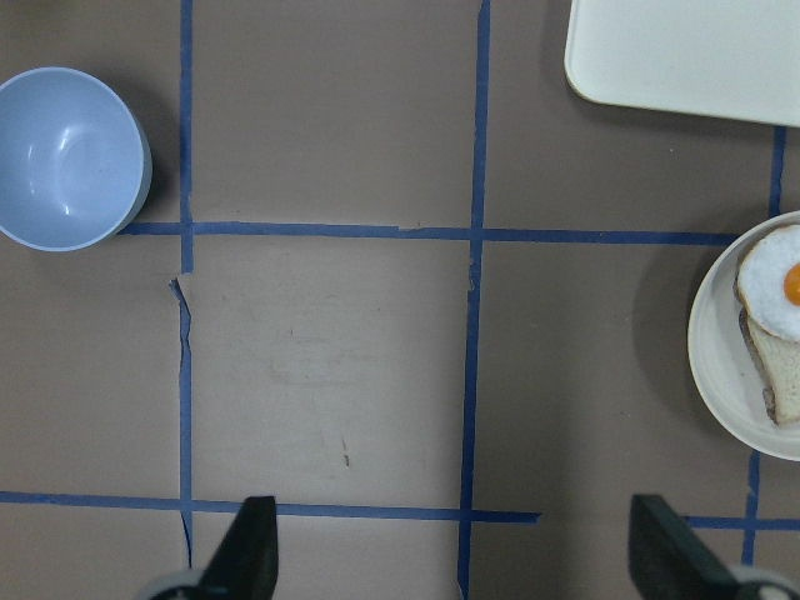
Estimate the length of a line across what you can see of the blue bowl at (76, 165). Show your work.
Actual span ≈ 13.0 cm
Opposite edges: (75, 70), (75, 249)
Apparent span = 249 - 70 = 179 px
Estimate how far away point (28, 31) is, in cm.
47.0
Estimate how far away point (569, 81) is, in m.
0.456
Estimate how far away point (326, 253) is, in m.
0.478
